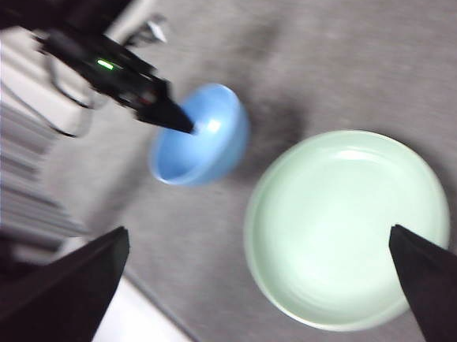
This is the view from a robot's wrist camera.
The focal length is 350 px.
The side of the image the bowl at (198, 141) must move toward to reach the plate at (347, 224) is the right.
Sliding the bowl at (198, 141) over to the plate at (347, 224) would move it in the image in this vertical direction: down.
